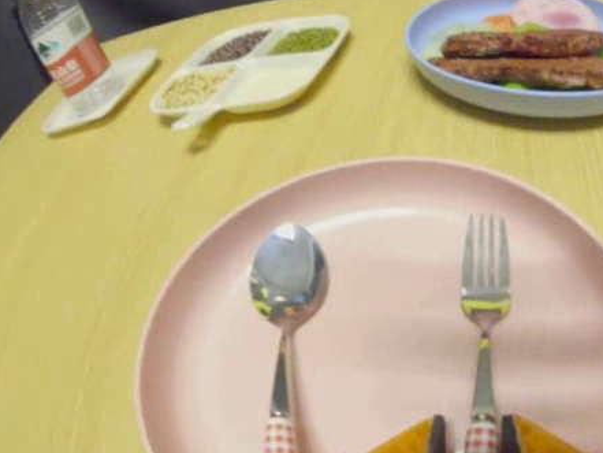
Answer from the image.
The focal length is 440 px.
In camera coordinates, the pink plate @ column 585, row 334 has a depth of 13.8 cm.
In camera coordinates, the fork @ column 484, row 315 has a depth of 16.2 cm.
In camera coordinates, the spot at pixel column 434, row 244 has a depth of 19.4 cm.
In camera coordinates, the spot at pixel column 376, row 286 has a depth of 19.1 cm.
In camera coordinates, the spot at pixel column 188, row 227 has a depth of 26.9 cm.
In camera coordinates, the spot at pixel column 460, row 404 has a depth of 14.5 cm.
